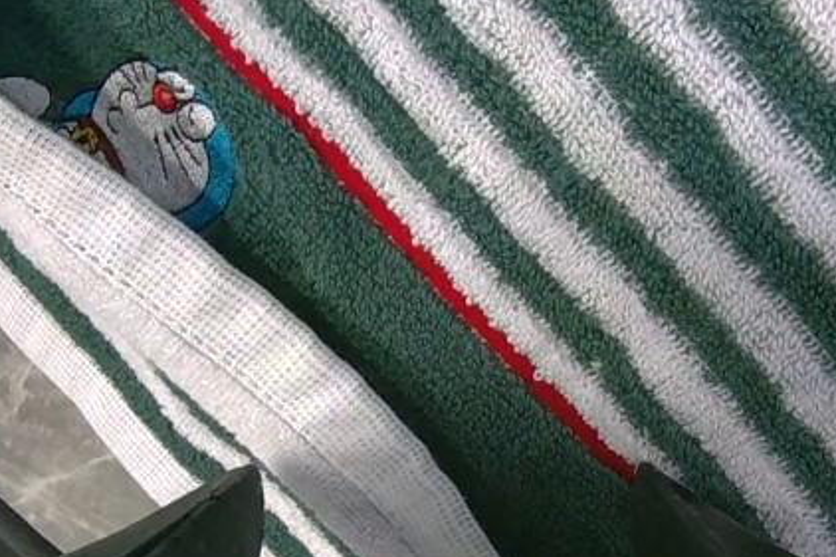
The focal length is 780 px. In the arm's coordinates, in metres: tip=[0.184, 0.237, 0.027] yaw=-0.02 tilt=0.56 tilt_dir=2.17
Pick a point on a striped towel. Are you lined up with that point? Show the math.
Striped towel: at (440, 221)
Going straight down, the gripper lands at: (443, 487)
Error right in the image ≈ -0.004 m
Error up in the image ≈ 0.048 m
Image right, in the arm's axes = (cos(yaw), sin(yaw)) = (cos(-0.02), sin(-0.02)) = (1.000, -0.020)
Image up, in the arm's axes = (-sin(yaw), cos(yaw)) = (0.020, 1.000)
Move = error right * image right + error up * image up = -0.004 * (1.000, -0.020) + 0.048 * (0.020, 1.000) = (-0.003, 0.048) m
New position = tip + move = (0.184, 0.237) + (-0.003, 0.048) = (0.181, 0.285) m
Distance to move = sqrt((-0.003)^2 + 0.048^2) = 0.048 m
Lined up (within 0.02 m)? 0.048 >= 0.02, so no
